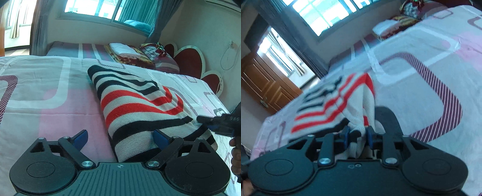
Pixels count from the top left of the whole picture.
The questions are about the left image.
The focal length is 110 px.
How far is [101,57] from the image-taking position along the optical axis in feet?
3.937

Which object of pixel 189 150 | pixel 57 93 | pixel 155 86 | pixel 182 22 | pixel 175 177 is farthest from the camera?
pixel 182 22

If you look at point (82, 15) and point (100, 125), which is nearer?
point (100, 125)

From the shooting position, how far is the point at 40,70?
234 millimetres

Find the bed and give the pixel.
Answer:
(45, 108)

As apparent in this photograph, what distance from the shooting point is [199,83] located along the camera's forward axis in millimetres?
663

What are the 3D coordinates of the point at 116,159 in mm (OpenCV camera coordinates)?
(-8, 78, 152)

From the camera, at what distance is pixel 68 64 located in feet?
0.985

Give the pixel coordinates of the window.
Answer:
[96, 7]

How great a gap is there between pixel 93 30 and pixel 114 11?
1.615 ft

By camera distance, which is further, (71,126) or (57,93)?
(57,93)

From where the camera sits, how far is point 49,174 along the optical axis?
49 mm

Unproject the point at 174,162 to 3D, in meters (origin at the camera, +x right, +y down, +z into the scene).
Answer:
(0.035, 0.038, 0.063)

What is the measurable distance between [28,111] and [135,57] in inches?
49.33

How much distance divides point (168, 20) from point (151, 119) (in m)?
2.258

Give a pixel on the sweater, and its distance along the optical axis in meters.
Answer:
(139, 108), 0.173 meters

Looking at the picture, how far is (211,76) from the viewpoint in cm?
117.5

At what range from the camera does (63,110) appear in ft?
0.593

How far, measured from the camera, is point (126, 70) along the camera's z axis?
1.297ft

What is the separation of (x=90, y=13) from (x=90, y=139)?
1.914m
